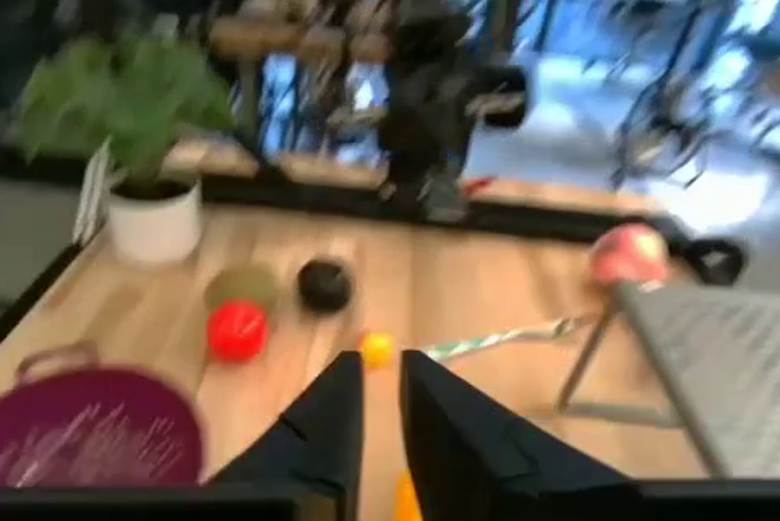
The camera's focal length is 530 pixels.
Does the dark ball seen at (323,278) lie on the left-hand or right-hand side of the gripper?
Easy: left.
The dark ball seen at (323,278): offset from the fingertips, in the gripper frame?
Move 0.030 m to the left, 0.114 m down and 0.390 m forward.
